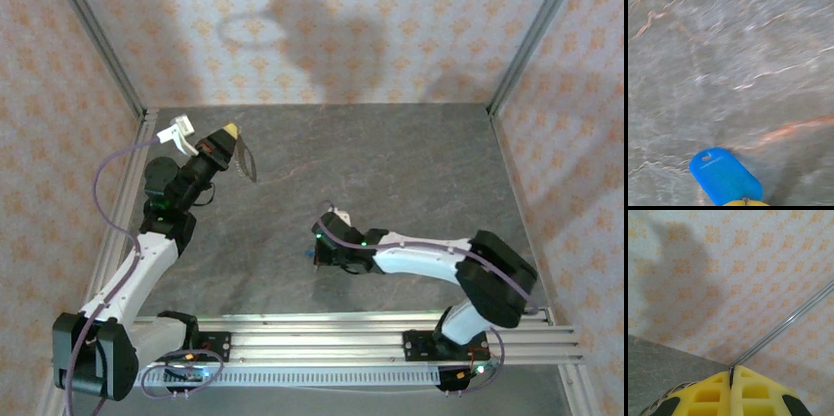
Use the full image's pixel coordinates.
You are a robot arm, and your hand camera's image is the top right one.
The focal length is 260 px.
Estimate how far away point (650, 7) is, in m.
0.159
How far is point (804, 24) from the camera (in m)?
0.126
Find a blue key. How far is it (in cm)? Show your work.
Pixel: (725, 175)
Endpoints: (709, 195), (741, 164)
Size in pixels = sqrt((741 - 709)^2 + (195 - 164)^2) = 45 px
Physical size: about 2.2 cm
Distance = focal length * physical size / size in pixels = 260 * 2.2 / 45 = 12.7 cm
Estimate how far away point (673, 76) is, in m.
0.153
